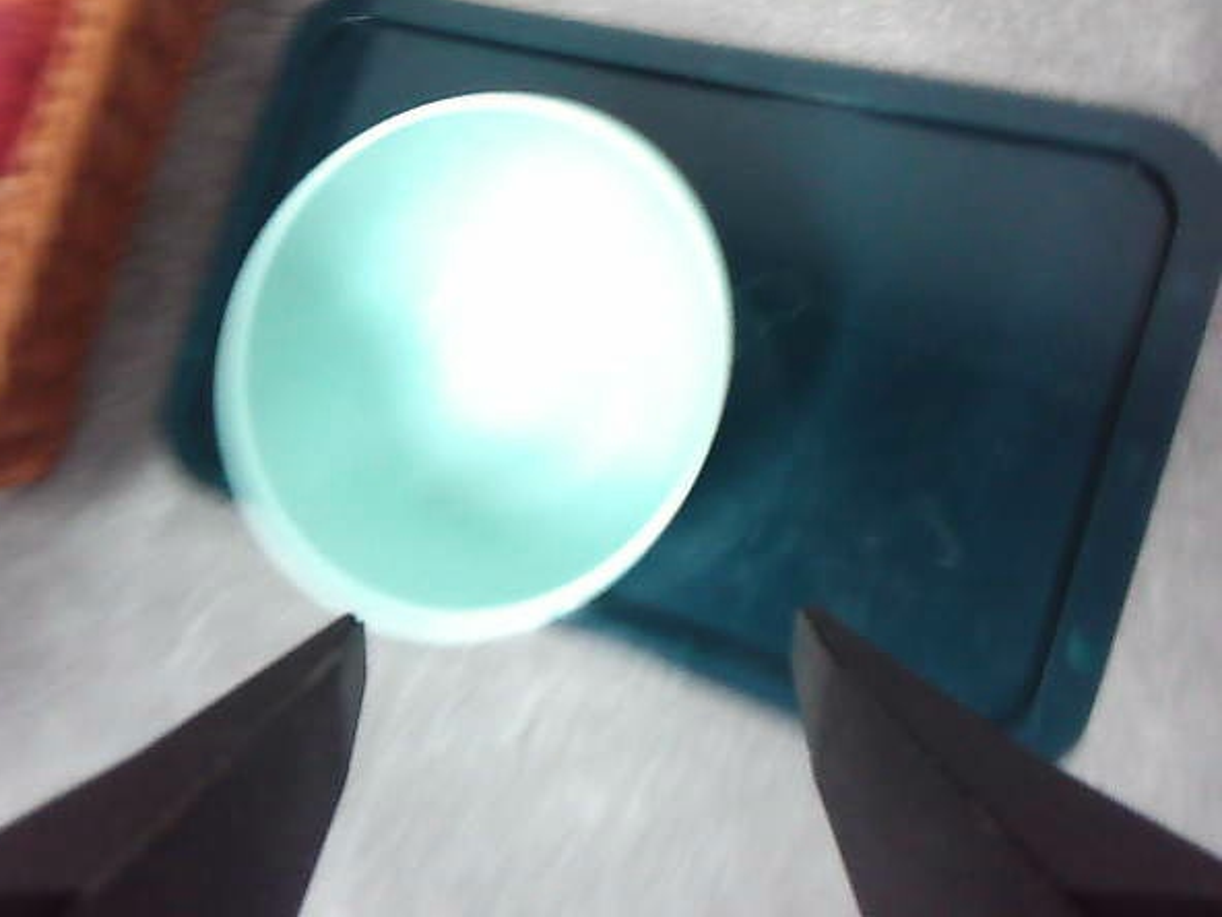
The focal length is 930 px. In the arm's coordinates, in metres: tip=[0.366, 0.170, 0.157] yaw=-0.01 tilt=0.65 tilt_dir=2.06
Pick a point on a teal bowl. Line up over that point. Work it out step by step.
Teal bowl: pixel (481, 360)
Where the gripper would land: (742, 624)
Offset right in the picture ≈ -0.071 m
Offset up in the picture ≈ 0.072 m
Picture right, in the arm's axes = (cos(yaw), sin(yaw)) = (cos(-0.01), sin(-0.01)) = (1.000, -0.010)
Picture up, in the arm's axes = (-sin(yaw), cos(yaw)) = (0.010, 1.000)
Move = offset right * picture right + offset up * picture up = -0.071 * (1.000, -0.010) + 0.072 * (0.010, 1.000) = (-0.070, 0.073) m
Goal = tip + move = (0.366, 0.170) + (-0.070, 0.073) = (0.296, 0.243) m
Distance to move = sqrt((-0.070)^2 + 0.073^2) = 0.101 m
Lined up before moving (within 0.02 m)? 0.101 >= 0.02, so no
